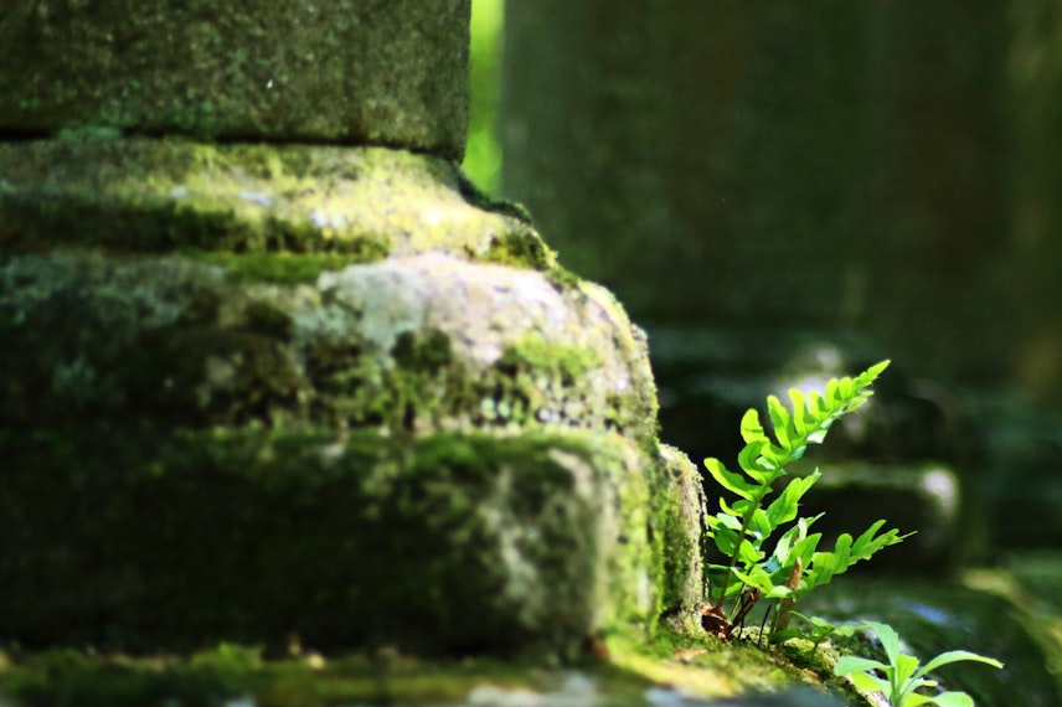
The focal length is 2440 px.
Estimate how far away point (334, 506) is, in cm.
83.5
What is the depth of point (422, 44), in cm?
97.1
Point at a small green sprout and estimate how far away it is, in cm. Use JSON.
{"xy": [764, 522], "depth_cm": 98.2}
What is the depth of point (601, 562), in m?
0.854
